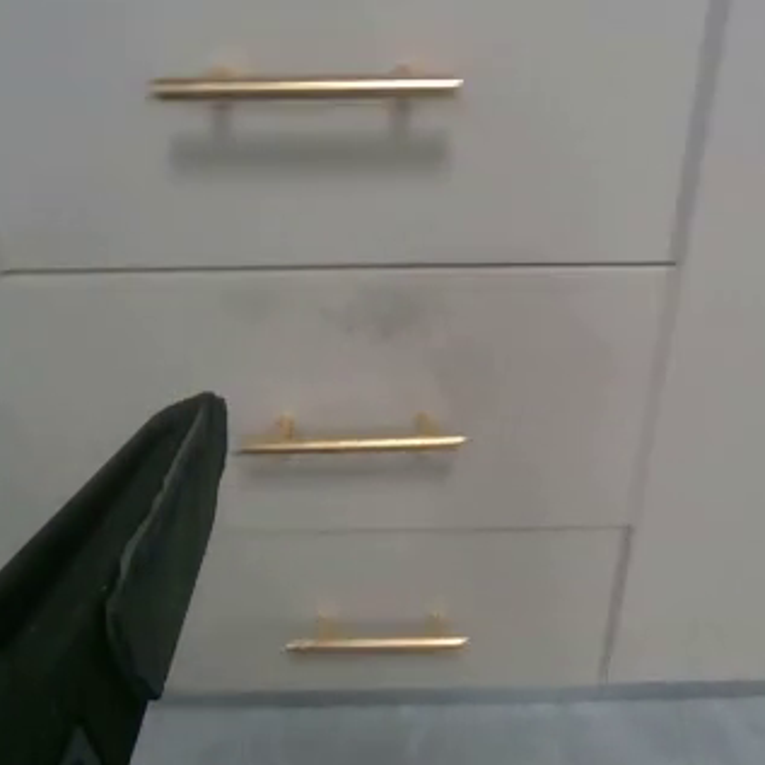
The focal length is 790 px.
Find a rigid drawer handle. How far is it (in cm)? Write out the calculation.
Location: (401, 85)
Edges: (150, 87), (462, 83)
Apparent size = sqrt((462 - 150)**2 + (87 - 83)**2) = 312 px
Physical size ~ 14.0 cm
Distance from the camera = focal length * physical size / apparent size = 790 * 14.0 / 312 = 35.4 cm
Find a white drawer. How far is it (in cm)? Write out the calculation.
Location: (507, 351)
Edges: (6, 403), (645, 397)
Apparent size = sqrt((645 - 6)**2 + (403 - 397)**2) = 639 px
Physical size ~ 39.0 cm
Distance from the camera = focal length * physical size / apparent size = 790 * 39.0 / 639 = 48.2 cm
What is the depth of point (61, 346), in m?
0.45
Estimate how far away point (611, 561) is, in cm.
58.7
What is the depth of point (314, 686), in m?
0.67
